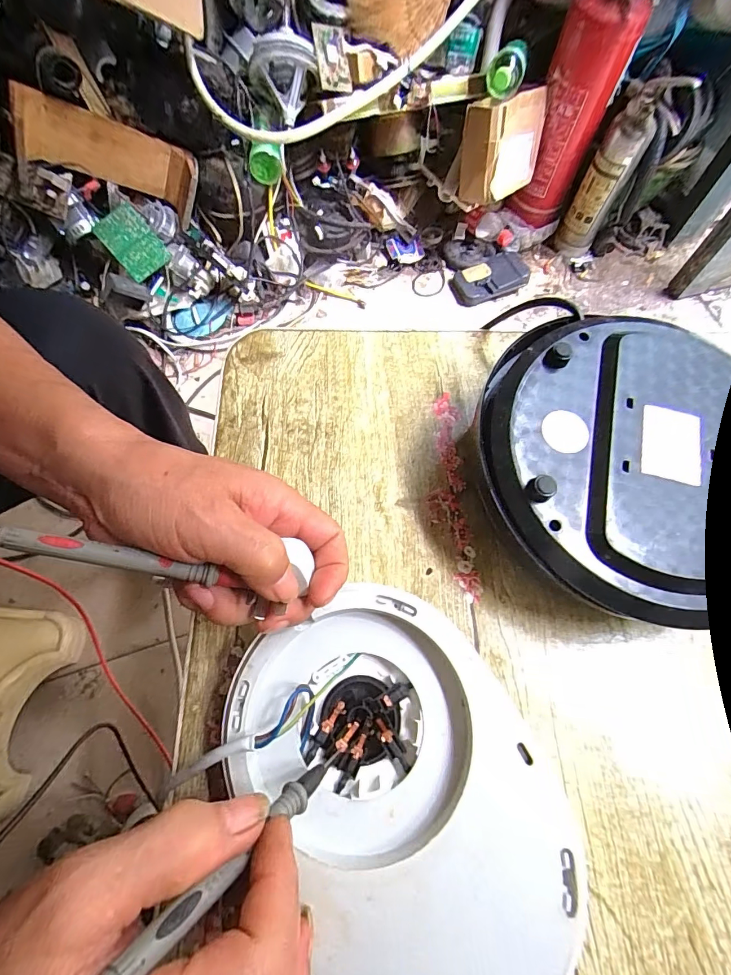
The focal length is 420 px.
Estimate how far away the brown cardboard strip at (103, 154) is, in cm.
81.3
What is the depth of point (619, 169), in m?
0.90
